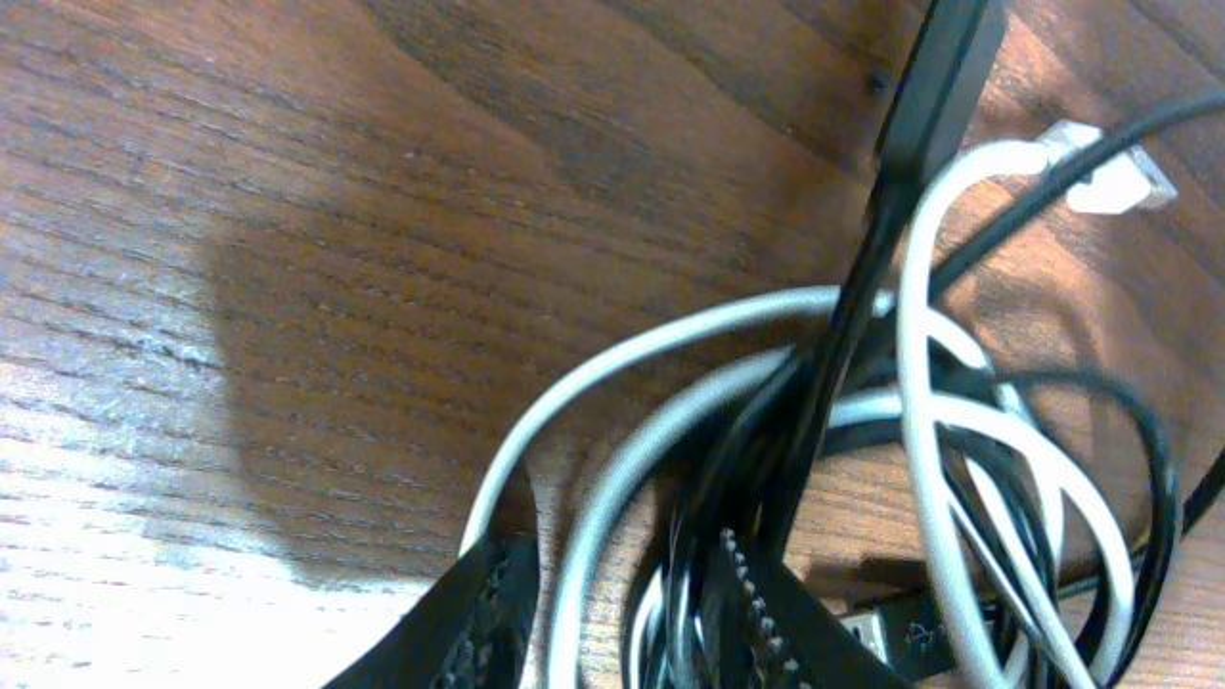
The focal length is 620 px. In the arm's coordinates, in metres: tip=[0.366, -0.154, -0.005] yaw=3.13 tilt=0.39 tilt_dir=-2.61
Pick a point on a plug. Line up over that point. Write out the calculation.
Plug: at (1130, 184)
Going straight down, the gripper lands at: (599, 543)
Offset right in the image ≈ 0.104 m
Offset up in the image ≈ 0.057 m
Image right, in the arm's axes = (cos(yaw), sin(yaw)) = (cos(3.13), sin(3.13)) = (-1.000, 0.012)
Image up, in the arm's axes = (-sin(yaw), cos(yaw)) = (-0.012, -1.000)
Move = offset right × image right + offset up × image up = 0.104 × (-1.000, 0.012) + 0.057 × (-0.012, -1.000) = (-0.105, -0.056) m
Goal = tip + move = (0.366, -0.154) + (-0.105, -0.056) = (0.261, -0.210) m
Length of the move = √((-0.105)² + (-0.056)²) = 0.119 m
Lined up before the move (within 0.02 m)? 0.119 ≥ 0.02, so no
